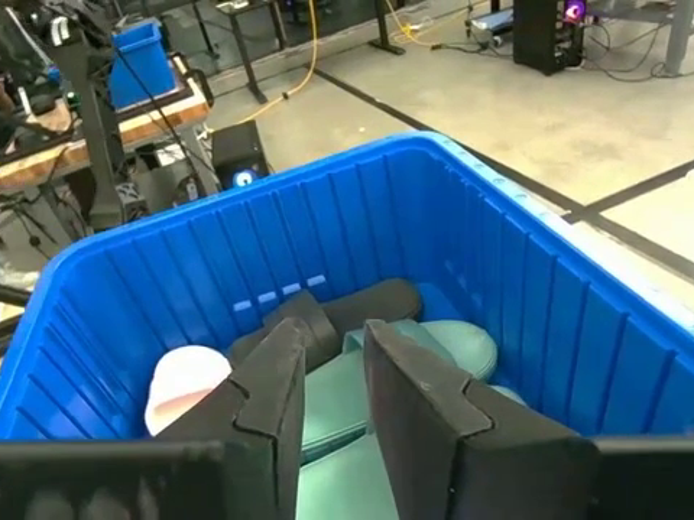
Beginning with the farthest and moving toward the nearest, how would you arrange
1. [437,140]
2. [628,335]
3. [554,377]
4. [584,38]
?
[584,38], [437,140], [554,377], [628,335]

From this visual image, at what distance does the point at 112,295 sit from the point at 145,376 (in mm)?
107

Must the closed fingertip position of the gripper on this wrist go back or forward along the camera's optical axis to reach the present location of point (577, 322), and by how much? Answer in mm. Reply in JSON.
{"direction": "forward", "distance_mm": 241}

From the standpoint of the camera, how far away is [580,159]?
7.915 feet

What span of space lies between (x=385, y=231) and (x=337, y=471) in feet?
0.907

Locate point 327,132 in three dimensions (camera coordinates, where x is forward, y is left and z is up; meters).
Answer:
(3.372, 0.146, 0.913)

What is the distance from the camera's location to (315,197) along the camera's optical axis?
519 millimetres

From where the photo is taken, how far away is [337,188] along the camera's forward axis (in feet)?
1.710

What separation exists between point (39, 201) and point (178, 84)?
68.9cm

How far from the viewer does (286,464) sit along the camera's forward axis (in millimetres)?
68

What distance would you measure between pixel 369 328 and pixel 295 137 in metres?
3.459

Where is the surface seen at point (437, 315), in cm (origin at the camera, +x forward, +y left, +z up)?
(56.9, -10.5, -6.5)

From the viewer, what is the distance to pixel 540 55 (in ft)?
10.869

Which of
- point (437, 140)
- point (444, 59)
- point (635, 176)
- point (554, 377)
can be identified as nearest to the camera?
point (554, 377)

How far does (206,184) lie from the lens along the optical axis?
5.709ft

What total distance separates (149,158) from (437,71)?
2.382m

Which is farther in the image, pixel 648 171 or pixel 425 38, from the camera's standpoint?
pixel 425 38

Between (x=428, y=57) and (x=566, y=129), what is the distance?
1906 millimetres

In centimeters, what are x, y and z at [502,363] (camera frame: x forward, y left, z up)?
(49.2, -15.5, -10.4)

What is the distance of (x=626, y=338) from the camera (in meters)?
0.308

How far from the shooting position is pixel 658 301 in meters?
0.286

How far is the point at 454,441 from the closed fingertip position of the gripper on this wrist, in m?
0.049

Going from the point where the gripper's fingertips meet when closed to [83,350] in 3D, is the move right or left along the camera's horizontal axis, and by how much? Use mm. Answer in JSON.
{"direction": "left", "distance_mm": 258}

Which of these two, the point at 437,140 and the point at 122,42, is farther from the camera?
the point at 122,42

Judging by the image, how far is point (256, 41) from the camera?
5.009 metres

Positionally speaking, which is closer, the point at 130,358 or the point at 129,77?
the point at 130,358

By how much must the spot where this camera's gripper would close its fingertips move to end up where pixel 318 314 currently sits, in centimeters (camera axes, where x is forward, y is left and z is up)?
(39.0, 3.0, -3.9)
